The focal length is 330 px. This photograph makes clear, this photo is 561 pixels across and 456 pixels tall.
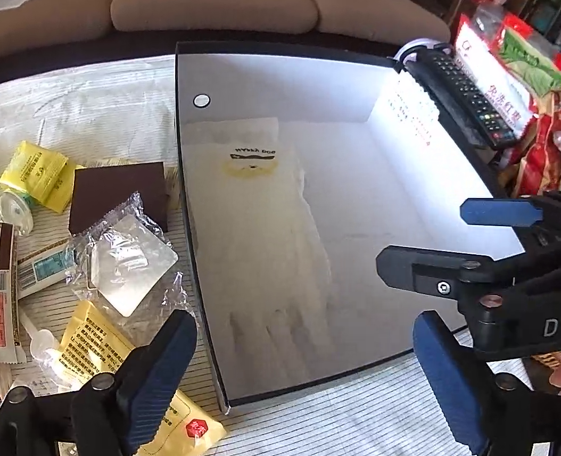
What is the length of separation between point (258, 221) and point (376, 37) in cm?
100.9

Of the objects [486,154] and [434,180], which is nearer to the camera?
[486,154]

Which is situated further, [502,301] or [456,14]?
[456,14]

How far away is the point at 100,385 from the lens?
2.90 inches

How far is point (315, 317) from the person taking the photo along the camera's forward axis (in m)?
0.282

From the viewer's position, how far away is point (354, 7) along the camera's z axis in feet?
2.994

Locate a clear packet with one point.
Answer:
[130,261]

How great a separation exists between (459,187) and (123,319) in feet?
1.153

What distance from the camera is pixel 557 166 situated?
30.6 cm

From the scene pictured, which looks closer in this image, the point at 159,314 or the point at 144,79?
the point at 159,314

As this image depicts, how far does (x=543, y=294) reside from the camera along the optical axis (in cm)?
8.1

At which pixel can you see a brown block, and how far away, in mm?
(120, 195), 279 mm

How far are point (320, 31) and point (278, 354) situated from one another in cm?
101.6

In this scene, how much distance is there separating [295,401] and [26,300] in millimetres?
261

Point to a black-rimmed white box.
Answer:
[195,214]

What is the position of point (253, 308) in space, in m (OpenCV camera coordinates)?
(-0.024, 0.069, 0.277)

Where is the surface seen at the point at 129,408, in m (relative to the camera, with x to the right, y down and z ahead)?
(-0.040, 0.046, 0.069)

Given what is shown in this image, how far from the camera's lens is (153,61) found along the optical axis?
0.440 m

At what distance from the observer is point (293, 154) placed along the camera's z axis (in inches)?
15.52

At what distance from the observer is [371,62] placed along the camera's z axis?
0.373 m

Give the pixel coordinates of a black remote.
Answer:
(465, 96)
